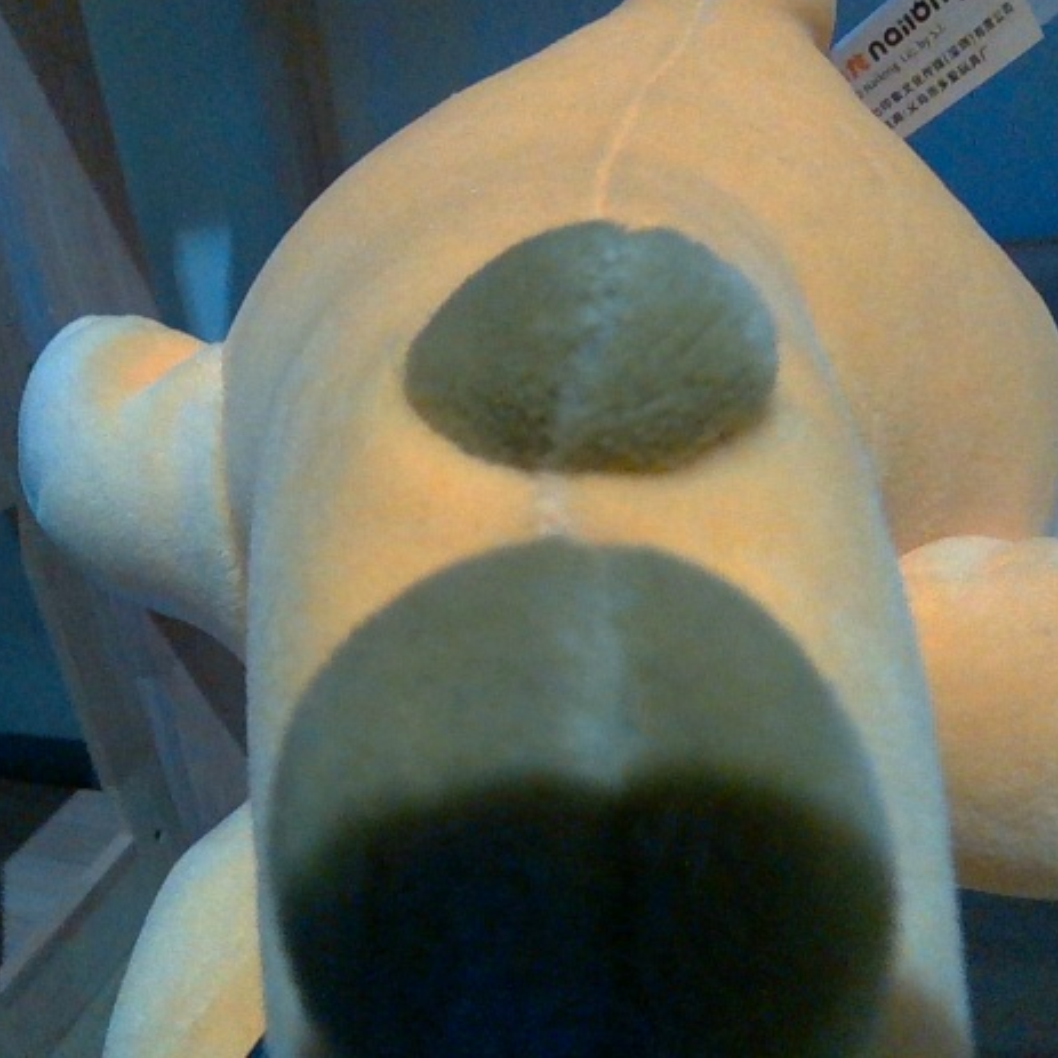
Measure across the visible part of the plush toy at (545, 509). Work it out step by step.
Actual size ≈ 13.9 cm
Opposite edges: (35, 509), (1052, 509)
Apparent size = 1052 - 35 = 1017 px
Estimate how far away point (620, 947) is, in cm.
6.3
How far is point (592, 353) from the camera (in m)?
0.064
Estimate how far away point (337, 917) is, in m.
0.066
